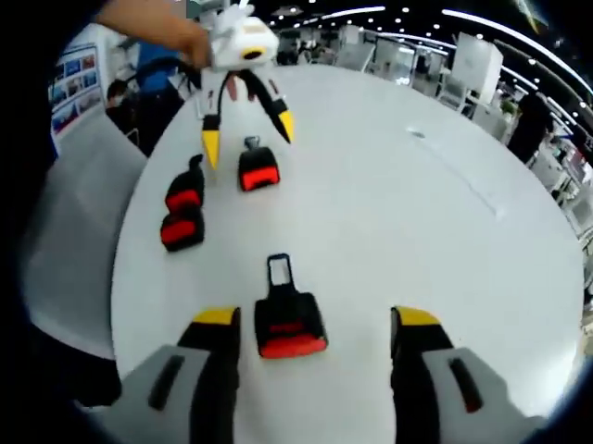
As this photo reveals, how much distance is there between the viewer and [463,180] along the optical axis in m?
0.265

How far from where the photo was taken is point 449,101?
72.41 inches

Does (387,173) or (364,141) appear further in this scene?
(364,141)

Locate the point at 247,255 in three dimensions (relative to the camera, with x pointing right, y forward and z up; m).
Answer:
(-0.058, 0.186, -0.031)

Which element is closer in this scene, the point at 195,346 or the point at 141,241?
the point at 195,346

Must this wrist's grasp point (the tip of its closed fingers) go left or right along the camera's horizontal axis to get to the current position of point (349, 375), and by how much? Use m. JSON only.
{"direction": "right", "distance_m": 0.030}

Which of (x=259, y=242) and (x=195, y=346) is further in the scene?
(x=259, y=242)

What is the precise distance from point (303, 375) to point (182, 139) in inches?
20.53

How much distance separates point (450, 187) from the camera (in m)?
0.251

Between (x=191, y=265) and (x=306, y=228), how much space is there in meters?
0.130

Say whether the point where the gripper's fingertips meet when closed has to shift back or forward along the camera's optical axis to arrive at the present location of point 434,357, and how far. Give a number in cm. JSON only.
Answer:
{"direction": "back", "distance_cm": 7.6}

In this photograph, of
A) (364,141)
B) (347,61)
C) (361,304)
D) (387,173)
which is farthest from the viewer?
(347,61)

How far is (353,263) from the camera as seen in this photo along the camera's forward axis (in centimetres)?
17.9

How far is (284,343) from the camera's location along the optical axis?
0.105 meters

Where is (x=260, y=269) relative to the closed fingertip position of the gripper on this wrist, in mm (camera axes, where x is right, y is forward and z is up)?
(-47, 51, 19)

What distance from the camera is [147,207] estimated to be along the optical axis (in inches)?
9.31

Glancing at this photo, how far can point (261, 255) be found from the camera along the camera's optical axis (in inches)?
7.30

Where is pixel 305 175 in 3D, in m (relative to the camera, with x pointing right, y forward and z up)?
(-0.001, 0.259, 0.066)

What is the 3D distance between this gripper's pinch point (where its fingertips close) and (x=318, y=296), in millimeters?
35

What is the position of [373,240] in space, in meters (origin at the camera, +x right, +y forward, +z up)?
(0.070, 0.193, -0.018)

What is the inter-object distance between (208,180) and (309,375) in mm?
277

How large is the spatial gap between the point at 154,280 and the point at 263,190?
177 millimetres

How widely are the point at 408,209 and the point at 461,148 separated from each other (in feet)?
1.142

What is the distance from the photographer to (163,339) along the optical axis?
0.413 ft

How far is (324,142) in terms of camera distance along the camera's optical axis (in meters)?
0.318

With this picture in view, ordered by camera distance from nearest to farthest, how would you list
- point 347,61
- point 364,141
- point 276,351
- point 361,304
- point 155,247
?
1. point 276,351
2. point 361,304
3. point 155,247
4. point 364,141
5. point 347,61

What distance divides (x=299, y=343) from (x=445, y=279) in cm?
16.0
